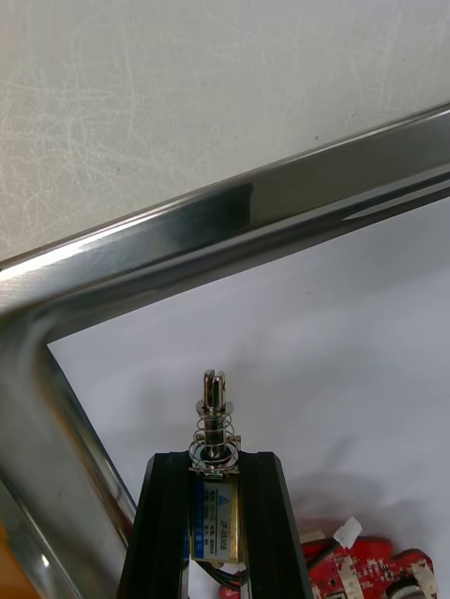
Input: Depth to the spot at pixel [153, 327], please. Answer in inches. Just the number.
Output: 4.7
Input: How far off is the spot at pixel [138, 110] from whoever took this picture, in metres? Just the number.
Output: 0.104
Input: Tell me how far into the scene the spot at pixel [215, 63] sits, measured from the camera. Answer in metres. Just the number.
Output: 0.102
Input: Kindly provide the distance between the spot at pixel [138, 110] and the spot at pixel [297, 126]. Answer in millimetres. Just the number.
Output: 46
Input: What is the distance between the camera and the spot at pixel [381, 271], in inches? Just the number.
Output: 4.6
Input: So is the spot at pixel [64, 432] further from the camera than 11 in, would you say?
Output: No
